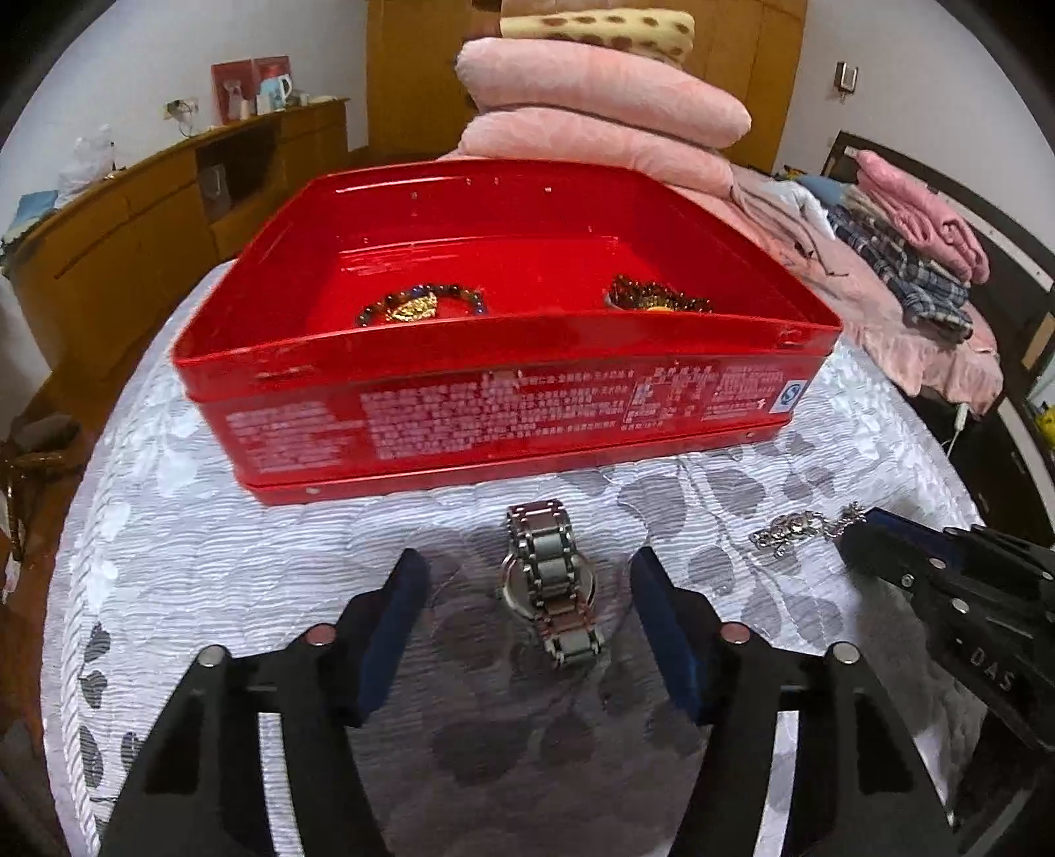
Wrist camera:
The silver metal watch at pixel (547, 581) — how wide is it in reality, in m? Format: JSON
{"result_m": 0.029}
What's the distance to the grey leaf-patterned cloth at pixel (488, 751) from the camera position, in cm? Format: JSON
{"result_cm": 8.7}
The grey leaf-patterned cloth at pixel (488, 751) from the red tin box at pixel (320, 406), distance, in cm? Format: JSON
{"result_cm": 10.5}
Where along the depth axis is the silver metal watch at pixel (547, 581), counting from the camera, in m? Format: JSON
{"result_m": 0.109}
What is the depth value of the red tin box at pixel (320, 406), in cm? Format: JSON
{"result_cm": 10.0}
